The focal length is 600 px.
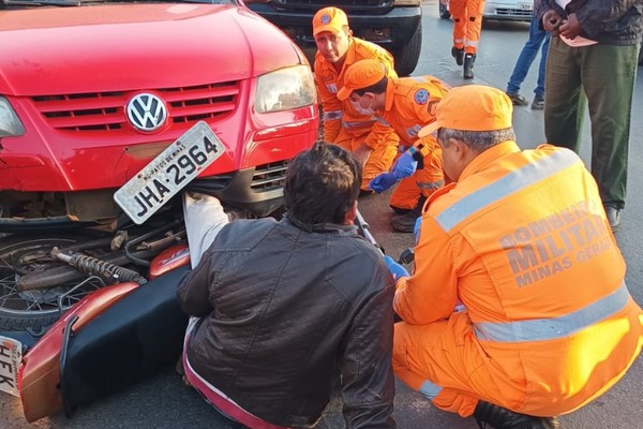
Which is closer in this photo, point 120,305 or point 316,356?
point 316,356

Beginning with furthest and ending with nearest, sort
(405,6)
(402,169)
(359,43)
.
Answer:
1. (405,6)
2. (359,43)
3. (402,169)

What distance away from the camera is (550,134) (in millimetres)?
3855

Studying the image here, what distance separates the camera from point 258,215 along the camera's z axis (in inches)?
103

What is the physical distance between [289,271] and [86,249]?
1.16 metres

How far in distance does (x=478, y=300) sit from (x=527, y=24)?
1075 centimetres

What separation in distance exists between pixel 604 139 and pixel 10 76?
3.00m

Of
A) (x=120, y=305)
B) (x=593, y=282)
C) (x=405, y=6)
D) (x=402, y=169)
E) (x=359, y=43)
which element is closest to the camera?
(x=593, y=282)

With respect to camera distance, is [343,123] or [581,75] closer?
[581,75]

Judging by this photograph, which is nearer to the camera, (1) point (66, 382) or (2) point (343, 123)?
(1) point (66, 382)

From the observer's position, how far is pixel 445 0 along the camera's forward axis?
11453mm

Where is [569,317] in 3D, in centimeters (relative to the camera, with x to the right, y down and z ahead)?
(71, 30, 173)

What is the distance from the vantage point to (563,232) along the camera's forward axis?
172 cm

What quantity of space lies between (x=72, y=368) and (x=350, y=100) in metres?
2.52

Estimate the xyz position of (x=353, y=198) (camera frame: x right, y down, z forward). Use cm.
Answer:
(9, -5, 177)

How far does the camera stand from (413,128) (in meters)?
3.54

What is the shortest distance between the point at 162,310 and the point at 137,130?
0.69 metres

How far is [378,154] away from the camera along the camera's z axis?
4.20 metres

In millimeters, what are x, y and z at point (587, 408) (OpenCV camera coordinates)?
(983, 714, 2229)

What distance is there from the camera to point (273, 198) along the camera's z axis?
8.46 feet

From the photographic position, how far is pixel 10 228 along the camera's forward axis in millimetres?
2291

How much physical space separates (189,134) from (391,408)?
4.19 feet

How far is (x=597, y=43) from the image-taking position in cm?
330
